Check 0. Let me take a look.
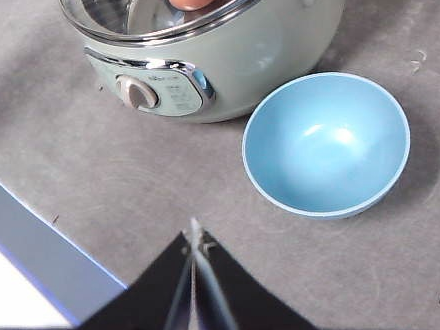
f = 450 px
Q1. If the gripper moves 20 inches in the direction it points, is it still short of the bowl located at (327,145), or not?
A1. no

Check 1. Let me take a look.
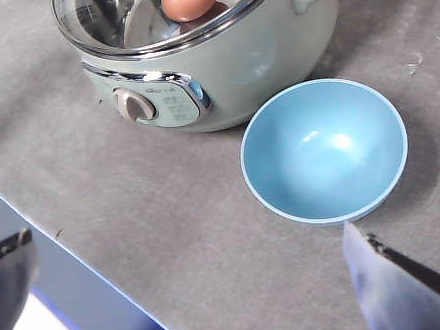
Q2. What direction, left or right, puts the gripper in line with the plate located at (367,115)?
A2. Aligning the TCP with the plate located at (367,115) requires a shift to the right.

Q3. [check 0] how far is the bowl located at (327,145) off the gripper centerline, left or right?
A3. With respect to the gripper tips, the lateral displacement of the bowl located at (327,145) is 4.4 inches right.

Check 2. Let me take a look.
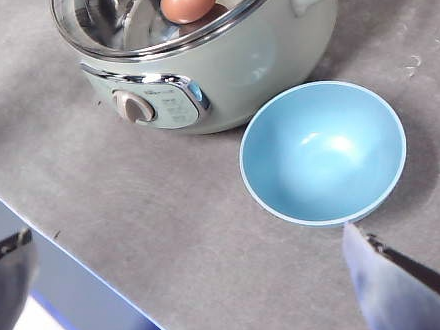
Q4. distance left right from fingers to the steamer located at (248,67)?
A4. To line the gripper up with the steamer located at (248,67), it needs to move 1.7 inches right.

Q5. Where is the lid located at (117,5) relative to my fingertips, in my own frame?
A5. In the tool frame, the lid located at (117,5) is offset from the fingertips by 3.1 inches left, 1.9 inches up and 14.5 inches forward.

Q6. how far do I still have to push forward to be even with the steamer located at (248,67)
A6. The approach-axis offset between the TCP and the steamer located at (248,67) is 9.2 inches.

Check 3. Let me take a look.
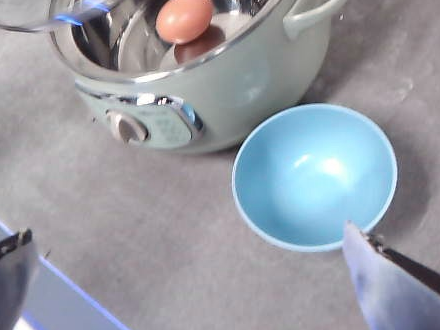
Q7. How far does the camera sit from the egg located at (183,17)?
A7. In this image, the depth of the egg located at (183,17) is roughly 16.6 inches.

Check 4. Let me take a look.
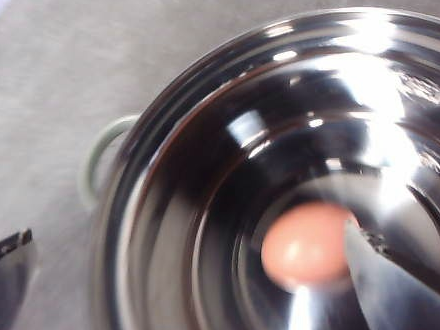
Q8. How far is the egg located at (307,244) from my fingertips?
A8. From the end effector fingertips to the egg located at (307,244) it is 5.2 inches.

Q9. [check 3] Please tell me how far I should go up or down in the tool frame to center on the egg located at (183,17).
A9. According to the wrist camera, the egg located at (183,17) sits relative to the claw's center line at 1.6 inches up.

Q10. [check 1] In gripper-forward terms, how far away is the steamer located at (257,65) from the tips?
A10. The approach depth from the fingertips to the steamer located at (257,65) is about 9.4 inches.

